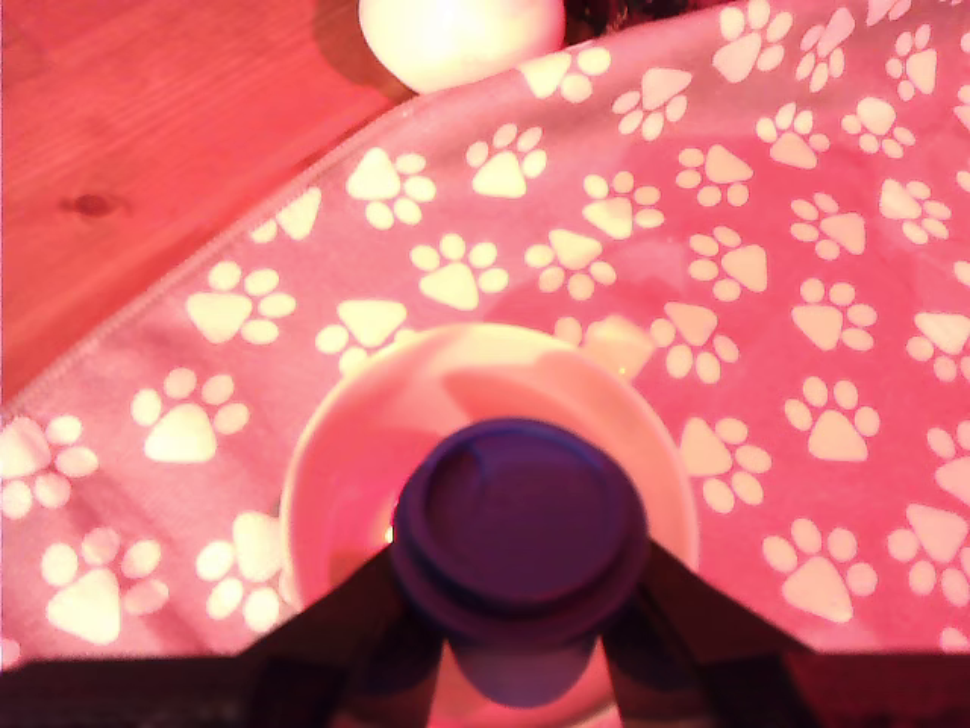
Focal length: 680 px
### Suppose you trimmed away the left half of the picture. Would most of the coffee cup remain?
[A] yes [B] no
[B] no

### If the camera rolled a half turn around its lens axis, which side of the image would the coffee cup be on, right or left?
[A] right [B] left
[A] right

